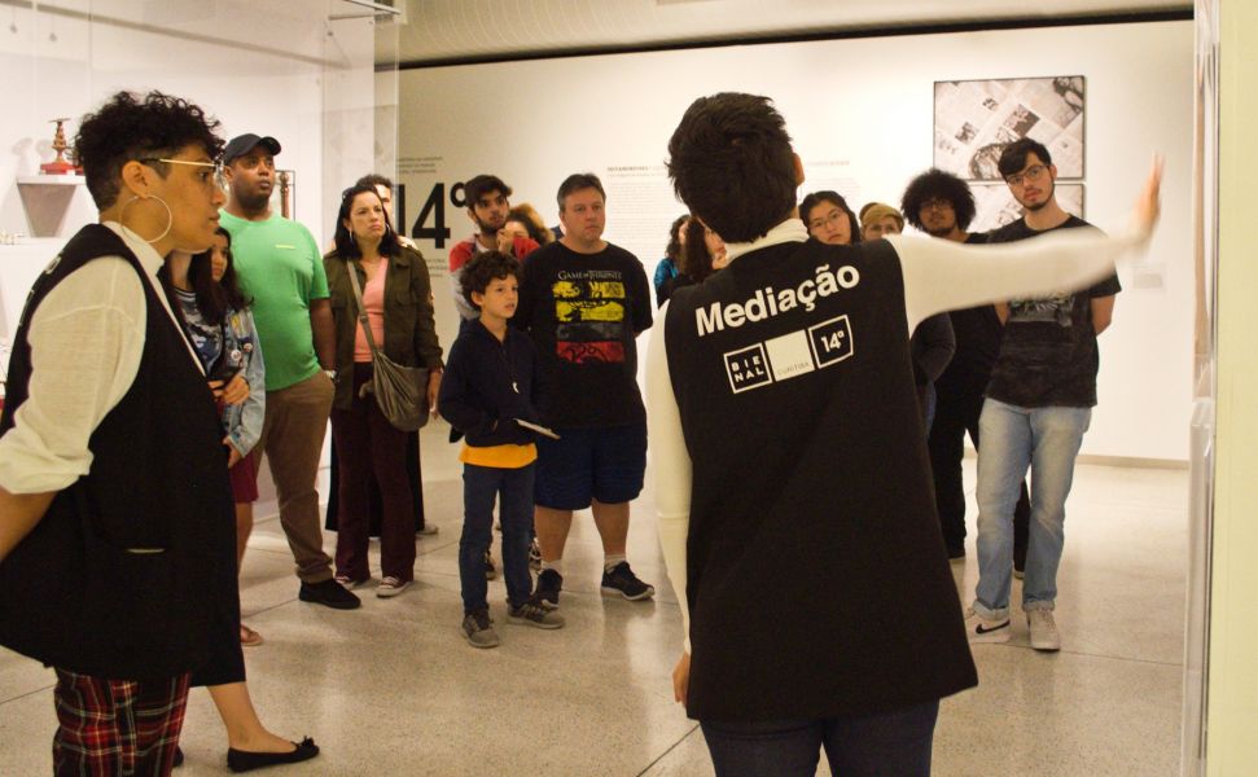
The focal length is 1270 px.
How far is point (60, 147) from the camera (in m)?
5.54
